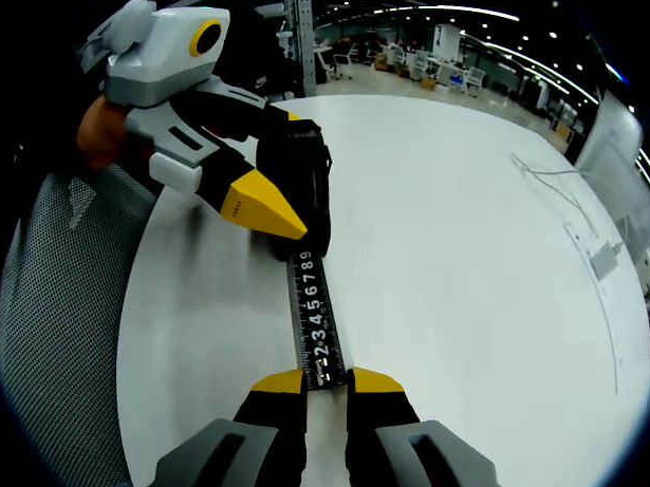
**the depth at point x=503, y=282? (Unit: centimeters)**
~14.0 centimeters

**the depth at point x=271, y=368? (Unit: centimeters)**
~11.8 centimeters

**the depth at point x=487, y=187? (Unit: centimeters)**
~21.2 centimeters

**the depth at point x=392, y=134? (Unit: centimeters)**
~29.1 centimeters

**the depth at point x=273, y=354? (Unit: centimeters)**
~12.3 centimeters

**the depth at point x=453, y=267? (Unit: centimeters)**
~15.2 centimeters

